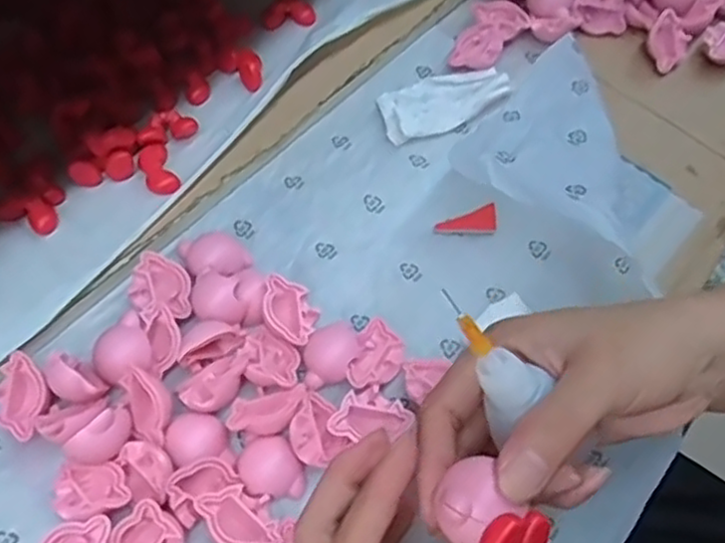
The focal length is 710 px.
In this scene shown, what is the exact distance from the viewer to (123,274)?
1.169 ft

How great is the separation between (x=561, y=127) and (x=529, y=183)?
0.051 meters

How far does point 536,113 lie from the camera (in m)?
0.374

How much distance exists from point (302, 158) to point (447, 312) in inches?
4.76

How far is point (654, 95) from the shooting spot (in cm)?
43.4

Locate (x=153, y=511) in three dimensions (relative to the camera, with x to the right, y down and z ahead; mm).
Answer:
(-83, 96, 286)

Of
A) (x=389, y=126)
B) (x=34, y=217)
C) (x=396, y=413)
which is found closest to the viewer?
(x=396, y=413)

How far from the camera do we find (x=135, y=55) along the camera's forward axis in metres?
0.392

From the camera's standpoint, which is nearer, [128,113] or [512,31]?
[128,113]

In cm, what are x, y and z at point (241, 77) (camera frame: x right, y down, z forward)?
(-6.8, -11.0, 40.2)

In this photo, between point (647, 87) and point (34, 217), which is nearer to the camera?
point (34, 217)

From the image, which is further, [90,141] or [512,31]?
[512,31]

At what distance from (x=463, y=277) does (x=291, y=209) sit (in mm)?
99

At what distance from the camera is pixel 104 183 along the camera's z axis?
37.5cm

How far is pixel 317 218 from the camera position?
0.379 m

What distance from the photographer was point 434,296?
1.186 feet

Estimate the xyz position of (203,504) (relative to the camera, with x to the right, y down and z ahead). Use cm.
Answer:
(-6.5, 9.6, 29.4)

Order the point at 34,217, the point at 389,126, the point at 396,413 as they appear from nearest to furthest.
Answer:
1. the point at 396,413
2. the point at 34,217
3. the point at 389,126

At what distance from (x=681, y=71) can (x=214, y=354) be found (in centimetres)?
33.7

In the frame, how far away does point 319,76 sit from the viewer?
1.314 feet

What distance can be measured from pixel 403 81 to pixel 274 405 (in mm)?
217

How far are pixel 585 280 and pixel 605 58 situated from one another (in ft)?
0.541

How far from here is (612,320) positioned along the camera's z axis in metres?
0.245
